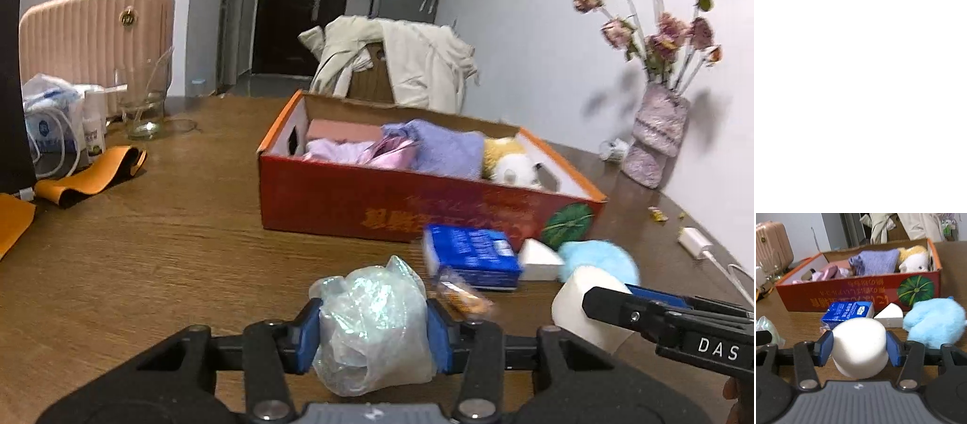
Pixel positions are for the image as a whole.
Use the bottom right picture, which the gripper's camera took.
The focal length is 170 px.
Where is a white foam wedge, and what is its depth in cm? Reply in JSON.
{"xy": [890, 315], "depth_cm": 24.7}
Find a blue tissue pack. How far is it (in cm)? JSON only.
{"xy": [847, 313], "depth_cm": 26.5}
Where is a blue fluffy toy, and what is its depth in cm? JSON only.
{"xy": [935, 322], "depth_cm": 19.0}
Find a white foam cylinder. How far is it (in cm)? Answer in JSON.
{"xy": [860, 346], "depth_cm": 12.6}
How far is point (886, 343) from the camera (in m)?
0.129
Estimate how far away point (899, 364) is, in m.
0.093
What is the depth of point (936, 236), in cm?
98.5
